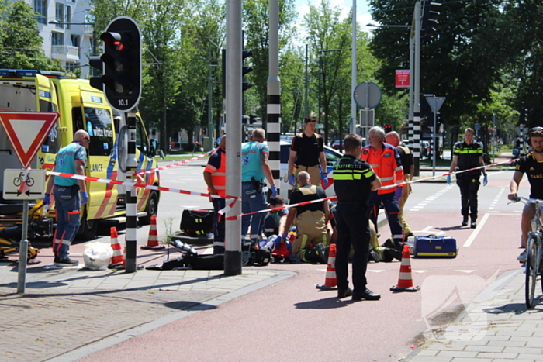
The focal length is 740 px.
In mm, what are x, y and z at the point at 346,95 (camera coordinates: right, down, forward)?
(6860, -7820, 67375)

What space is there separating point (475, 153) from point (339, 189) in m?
8.00

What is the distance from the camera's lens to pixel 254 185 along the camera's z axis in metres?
11.1

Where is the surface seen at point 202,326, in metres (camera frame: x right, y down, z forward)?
(-0.61, 1.29, 6.52)

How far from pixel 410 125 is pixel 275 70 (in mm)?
20160

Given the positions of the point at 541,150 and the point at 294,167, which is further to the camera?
the point at 294,167

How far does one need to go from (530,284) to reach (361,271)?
1681mm

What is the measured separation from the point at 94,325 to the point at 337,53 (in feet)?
198

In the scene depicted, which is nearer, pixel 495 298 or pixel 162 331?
pixel 162 331

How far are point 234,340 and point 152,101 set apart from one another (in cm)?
5638

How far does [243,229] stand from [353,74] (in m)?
21.6

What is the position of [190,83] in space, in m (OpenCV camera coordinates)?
(-7.55, -9.10, 68.44)

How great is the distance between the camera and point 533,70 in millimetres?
50875

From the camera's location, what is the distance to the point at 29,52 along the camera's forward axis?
180 ft

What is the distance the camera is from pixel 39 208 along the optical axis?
11.8 m

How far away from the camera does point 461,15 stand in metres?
49.9

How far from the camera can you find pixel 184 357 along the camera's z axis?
554 cm

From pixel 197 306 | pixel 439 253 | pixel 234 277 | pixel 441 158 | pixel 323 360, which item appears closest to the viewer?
pixel 323 360

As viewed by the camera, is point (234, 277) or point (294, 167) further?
point (294, 167)

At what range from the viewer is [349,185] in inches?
301

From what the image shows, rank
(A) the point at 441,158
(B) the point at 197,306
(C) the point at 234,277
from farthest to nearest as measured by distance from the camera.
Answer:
(A) the point at 441,158 > (C) the point at 234,277 > (B) the point at 197,306

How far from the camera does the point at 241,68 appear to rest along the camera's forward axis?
9375 mm

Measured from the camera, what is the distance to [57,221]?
1040 cm
